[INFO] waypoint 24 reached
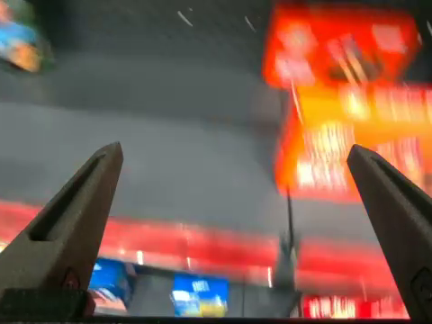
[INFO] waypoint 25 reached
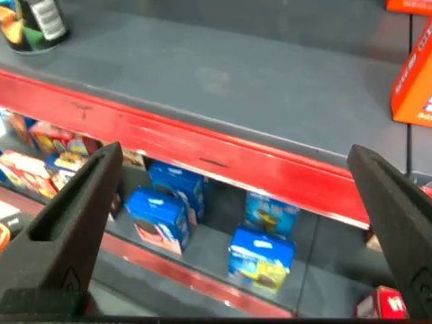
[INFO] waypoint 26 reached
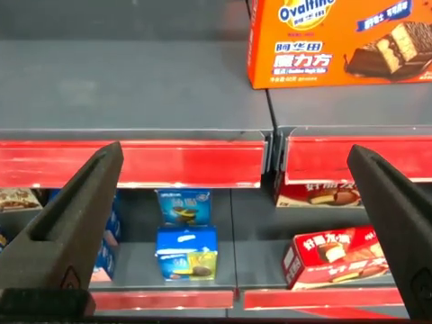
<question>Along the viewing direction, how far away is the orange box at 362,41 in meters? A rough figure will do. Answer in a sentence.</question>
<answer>The orange box at 362,41 lies at roughly 0.24 m from the camera.</answer>
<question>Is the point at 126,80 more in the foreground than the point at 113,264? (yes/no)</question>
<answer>Yes</answer>
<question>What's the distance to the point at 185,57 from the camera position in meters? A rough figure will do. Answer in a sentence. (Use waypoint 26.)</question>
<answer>Judging by eye, the point at 185,57 is 0.30 m from the camera.</answer>
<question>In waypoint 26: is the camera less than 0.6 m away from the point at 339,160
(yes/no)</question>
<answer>Yes</answer>
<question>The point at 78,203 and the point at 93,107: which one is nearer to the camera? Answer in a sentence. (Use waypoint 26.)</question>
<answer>Of the point at 93,107 and the point at 78,203, the one nearer the lens is the point at 78,203.</answer>
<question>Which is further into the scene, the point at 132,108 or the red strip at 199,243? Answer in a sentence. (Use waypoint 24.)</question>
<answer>Of the two, the point at 132,108 and the red strip at 199,243, the farther is the point at 132,108.</answer>
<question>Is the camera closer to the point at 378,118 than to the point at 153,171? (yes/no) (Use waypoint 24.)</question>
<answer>Yes</answer>
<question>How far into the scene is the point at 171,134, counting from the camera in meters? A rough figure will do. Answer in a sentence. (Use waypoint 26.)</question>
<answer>Looking through the camera, the point at 171,134 is about 0.24 m away.</answer>
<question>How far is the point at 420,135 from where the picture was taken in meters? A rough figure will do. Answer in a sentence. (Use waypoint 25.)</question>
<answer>The camera sees the point at 420,135 at a depth of 0.22 m.</answer>
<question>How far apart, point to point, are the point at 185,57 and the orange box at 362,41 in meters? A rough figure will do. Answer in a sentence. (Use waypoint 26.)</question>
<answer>A straight line from the point at 185,57 to the orange box at 362,41 would be 0.17 m long.</answer>
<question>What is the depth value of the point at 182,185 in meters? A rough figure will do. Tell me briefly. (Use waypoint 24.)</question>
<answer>The camera depth at the point at 182,185 is 0.32 m.</answer>
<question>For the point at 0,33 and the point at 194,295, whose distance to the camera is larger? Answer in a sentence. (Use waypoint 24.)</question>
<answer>Of the point at 0,33 and the point at 194,295, the one sitting further away is the point at 194,295.</answer>
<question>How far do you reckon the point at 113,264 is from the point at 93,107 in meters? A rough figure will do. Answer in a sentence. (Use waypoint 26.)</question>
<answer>In the real scene, the point at 113,264 and the point at 93,107 are separated by 0.46 m, point to point.</answer>
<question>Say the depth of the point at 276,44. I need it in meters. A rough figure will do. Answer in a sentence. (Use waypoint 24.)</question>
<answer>The point at 276,44 lies at roughly 0.41 m from the camera.</answer>
